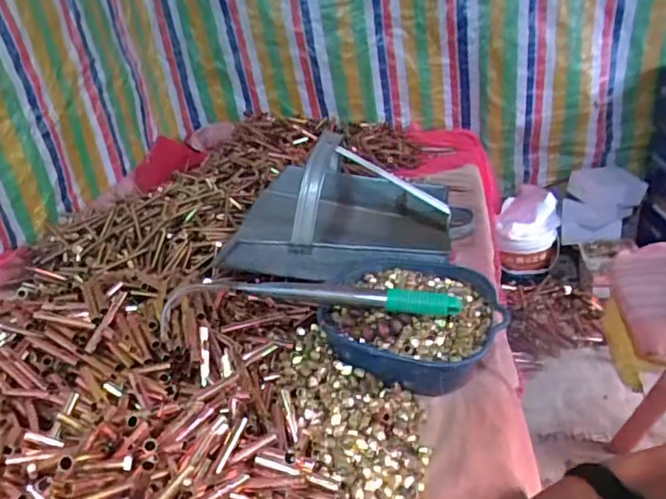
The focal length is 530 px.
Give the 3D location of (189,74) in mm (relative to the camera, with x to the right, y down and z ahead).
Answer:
(-449, -550, 1650)

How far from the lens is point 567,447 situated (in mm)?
1120

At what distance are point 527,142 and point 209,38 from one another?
106.9cm

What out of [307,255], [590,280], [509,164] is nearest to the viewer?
[307,255]

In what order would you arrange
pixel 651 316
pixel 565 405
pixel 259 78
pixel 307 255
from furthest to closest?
pixel 259 78
pixel 565 405
pixel 651 316
pixel 307 255

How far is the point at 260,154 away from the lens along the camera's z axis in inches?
51.35

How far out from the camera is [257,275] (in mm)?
871

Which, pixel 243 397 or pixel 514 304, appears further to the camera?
pixel 514 304

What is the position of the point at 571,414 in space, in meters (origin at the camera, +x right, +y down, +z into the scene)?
(0.535, 0.370, 1.179)

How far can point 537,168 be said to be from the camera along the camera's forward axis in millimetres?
1763

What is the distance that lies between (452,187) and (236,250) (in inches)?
24.54

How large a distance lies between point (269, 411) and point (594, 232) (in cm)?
148.0

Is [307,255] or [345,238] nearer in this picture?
[307,255]

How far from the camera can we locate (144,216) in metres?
1.084

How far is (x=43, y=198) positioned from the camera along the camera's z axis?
123.4 centimetres

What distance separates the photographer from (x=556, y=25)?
1650 mm

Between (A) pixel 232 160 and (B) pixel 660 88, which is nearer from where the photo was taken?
(A) pixel 232 160

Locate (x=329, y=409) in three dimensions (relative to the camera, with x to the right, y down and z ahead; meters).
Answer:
(-0.003, 0.175, 0.575)

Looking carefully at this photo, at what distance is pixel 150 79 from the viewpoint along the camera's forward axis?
5.260 ft

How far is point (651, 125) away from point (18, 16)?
70.05 inches

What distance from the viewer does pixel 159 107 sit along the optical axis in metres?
1.663

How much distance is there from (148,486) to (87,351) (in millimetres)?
260

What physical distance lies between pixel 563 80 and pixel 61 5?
1.402 meters
